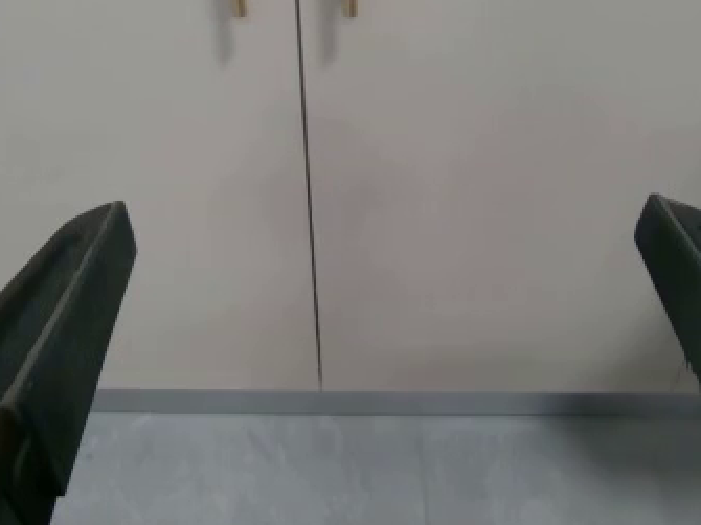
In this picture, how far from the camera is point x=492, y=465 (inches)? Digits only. 33.3
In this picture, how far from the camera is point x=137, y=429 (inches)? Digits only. 34.9
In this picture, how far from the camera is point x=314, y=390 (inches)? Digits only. 31.2
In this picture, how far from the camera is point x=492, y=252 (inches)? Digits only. 26.0
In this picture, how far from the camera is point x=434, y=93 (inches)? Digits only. 21.9
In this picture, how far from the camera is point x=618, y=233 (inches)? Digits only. 25.3
